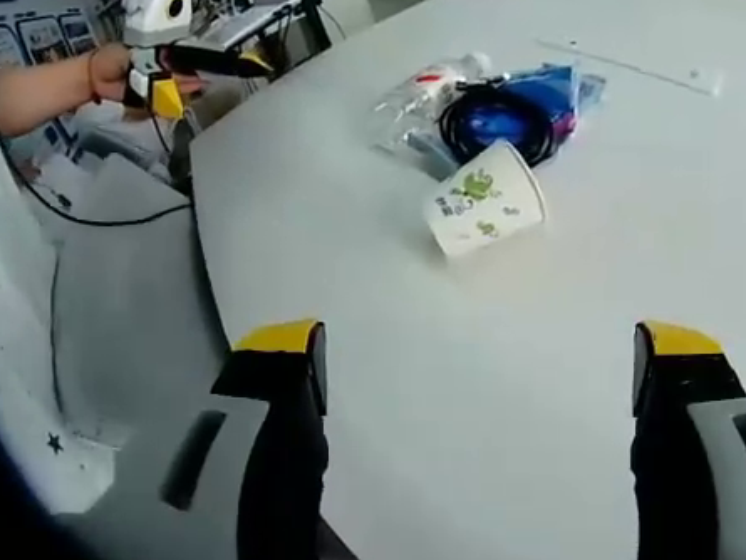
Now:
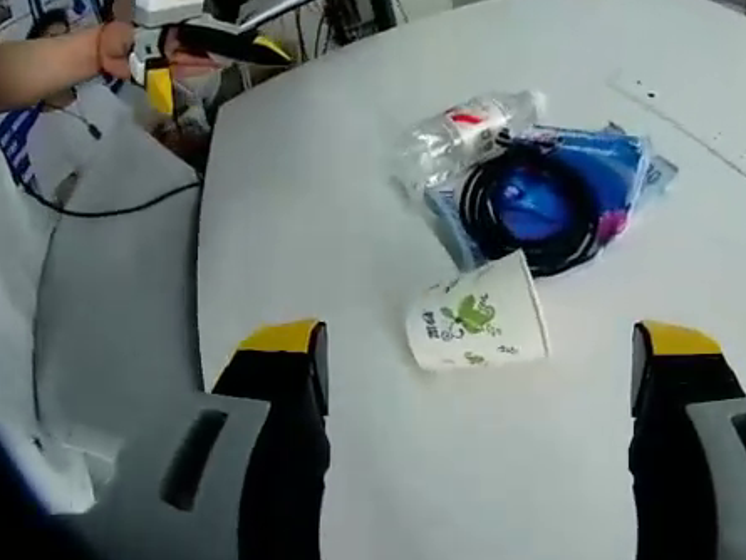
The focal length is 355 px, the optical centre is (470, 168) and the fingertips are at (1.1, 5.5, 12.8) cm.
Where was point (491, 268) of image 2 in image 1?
[481, 155]
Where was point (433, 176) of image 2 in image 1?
[410, 128]
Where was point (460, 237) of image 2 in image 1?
[448, 159]
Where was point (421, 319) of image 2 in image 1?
[435, 204]
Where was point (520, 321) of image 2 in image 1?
[515, 183]
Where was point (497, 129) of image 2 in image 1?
[453, 83]
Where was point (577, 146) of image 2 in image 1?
[521, 78]
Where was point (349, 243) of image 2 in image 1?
[349, 198]
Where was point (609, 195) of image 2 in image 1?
[555, 106]
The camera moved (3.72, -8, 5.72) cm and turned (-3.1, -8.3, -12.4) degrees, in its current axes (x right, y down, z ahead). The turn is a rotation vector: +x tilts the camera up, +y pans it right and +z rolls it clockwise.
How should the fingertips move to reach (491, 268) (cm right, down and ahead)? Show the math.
Same point in image 1: (481, 155)
Lens distortion: small
With the camera's turn undone = (481, 155) rotated by (3.1, 8.3, 12.4) degrees = (538, 144)
Shift in y = 144 - 268 = -124 px
Pixels from centre = 144 - 168 = -24 px
Depth = (focal length · move down - pixels from centre · move ahead) / shift = (355 · (-8) - (-24) · 5.72) / (-124) = (-2840 - (-137.28)) / (-124) = -2702.72 / (-124) = 21.8 cm
Right of the camera ≈ 1.4 cm
Down from the camera ≈ 6.3 cm
Offset = (right, down, depth) - fingertips = (1.4, 6.3, 21.8) - (1.1, 5.5, 12.8) = (0.3, 0.8, 9.0) cm
Between the fingers? no
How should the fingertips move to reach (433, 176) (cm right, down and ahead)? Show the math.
Same point in image 1: (410, 128)
Lens distortion: small
With the camera's turn undone = (410, 128) rotated by (3.1, 8.3, 12.4) degrees = (473, 103)
Shift in y = 103 - 176 = -73 px
Pixels from centre = 103 - 168 = -65 px
Depth = (focal length · move down - pixels from centre · move ahead) / shift = (355 · (-8) - (-65) · 5.72) / (-73) = (-2840 - (-371.8)) / (-73) = -2468.2 / (-73) = 33.8 cm
Right of the camera = (x - centre x) · depth / focal length = (433 - 470) · 33.8 / 355 = -3.5 cm
Down from the camera = (y - centre y) · depth / focal length = (176 - 168) · 33.8 / 355 = 0.8 cm
Offset = (right, down, depth) - fingertips = (-3.5, 0.8, 33.8) - (1.1, 5.5, 12.8) = (-4.6, -4.7, 21.0) cm
Between the fingers? no
